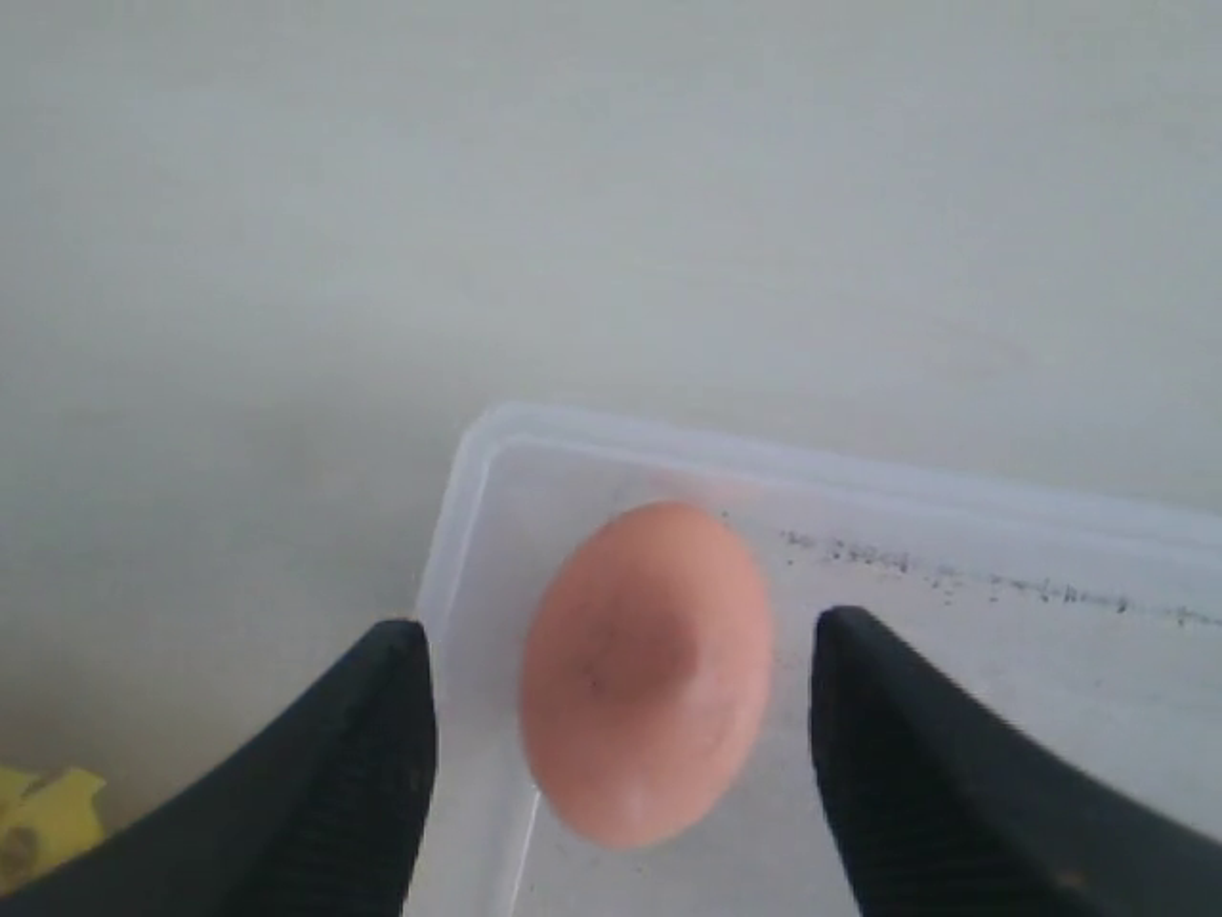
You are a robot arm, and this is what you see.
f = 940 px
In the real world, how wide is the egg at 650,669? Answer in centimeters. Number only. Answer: 4.3
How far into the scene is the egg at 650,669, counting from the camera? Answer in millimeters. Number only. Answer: 148
